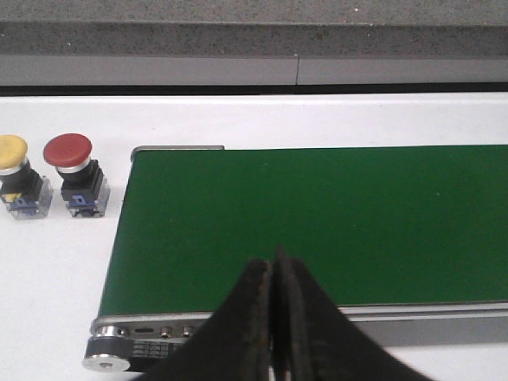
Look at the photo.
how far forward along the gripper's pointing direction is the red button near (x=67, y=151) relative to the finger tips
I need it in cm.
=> 24.7
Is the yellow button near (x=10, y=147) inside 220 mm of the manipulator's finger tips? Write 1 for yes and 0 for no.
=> 0
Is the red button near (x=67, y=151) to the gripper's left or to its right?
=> left
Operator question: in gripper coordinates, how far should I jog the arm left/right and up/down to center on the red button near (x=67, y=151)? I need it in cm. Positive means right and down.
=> [-16.5, 2.2]
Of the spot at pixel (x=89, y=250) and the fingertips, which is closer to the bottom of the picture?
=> the fingertips
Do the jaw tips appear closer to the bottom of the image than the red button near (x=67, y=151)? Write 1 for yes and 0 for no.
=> 1
